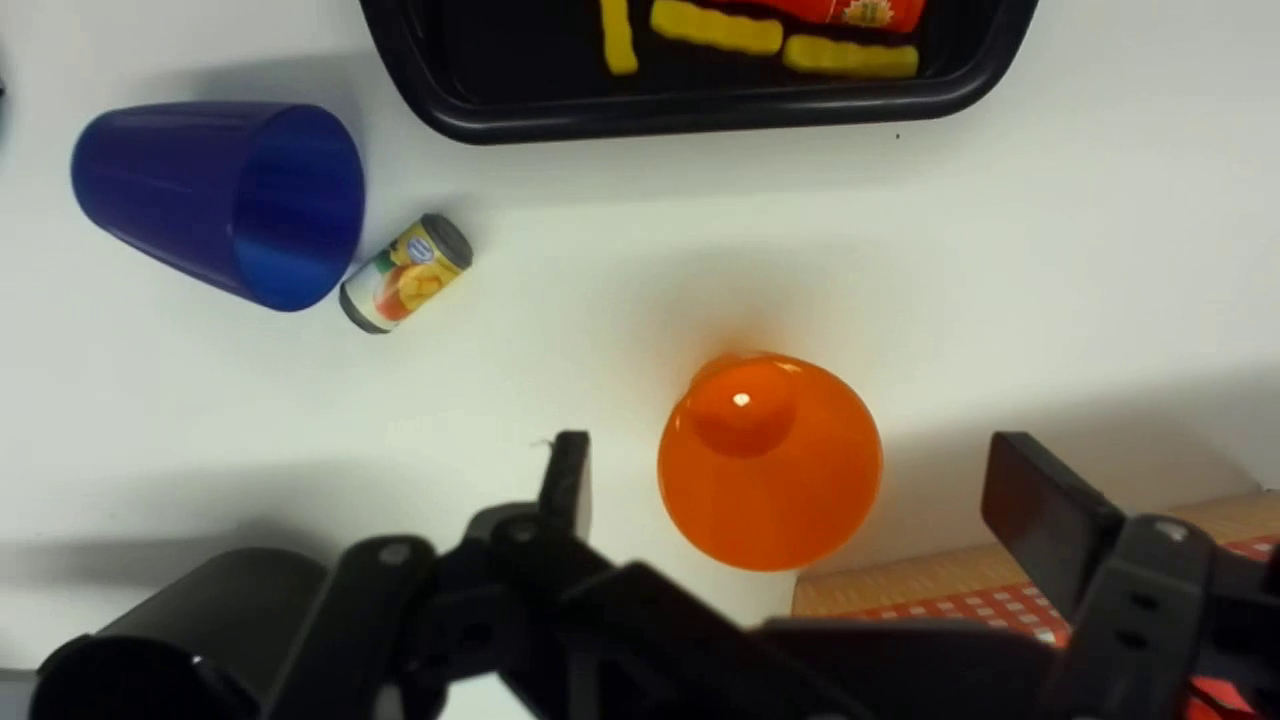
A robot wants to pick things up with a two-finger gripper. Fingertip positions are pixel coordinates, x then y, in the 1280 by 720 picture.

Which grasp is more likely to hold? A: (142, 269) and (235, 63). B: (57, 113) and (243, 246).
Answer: A

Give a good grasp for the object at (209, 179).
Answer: [[196, 76], [212, 305]]

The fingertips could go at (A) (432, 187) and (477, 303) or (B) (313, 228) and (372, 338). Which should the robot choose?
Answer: A

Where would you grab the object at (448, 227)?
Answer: [[392, 354], [434, 186]]

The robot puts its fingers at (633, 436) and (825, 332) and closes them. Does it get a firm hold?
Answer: Yes

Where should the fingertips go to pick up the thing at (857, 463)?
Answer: [[636, 432], [839, 346]]

